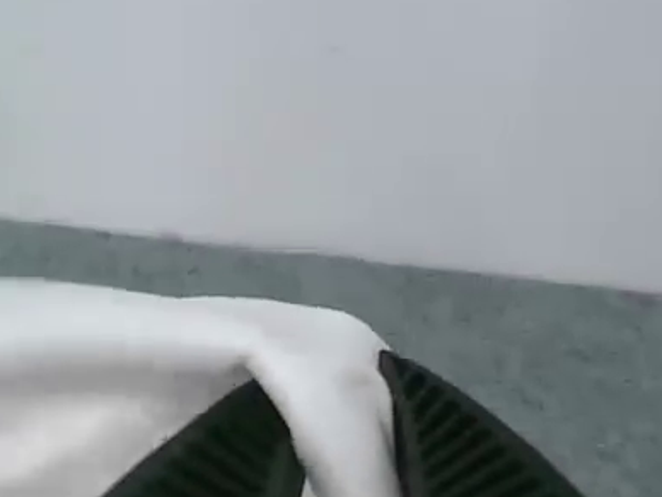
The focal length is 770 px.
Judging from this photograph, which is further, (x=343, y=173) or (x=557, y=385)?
(x=343, y=173)

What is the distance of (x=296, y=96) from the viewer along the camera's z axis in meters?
0.435

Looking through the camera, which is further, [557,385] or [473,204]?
[473,204]

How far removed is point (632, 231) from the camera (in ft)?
1.644

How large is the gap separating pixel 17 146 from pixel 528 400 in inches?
12.11

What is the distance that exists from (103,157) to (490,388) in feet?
0.820

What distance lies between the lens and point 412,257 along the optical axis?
47.4 cm

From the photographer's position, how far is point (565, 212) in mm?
489

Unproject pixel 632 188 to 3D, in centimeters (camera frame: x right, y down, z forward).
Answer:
(19.5, -3.9, 48.2)

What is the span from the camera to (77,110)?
43.3 centimetres

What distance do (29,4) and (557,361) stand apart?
329mm

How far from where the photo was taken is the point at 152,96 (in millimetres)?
430

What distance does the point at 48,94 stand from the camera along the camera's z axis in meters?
0.427

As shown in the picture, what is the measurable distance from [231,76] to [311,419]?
0.338 m

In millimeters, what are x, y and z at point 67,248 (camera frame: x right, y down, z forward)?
(-138, 0, 427)

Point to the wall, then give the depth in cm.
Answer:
[400,16], 40.9 cm

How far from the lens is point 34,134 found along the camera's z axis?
44.0 centimetres
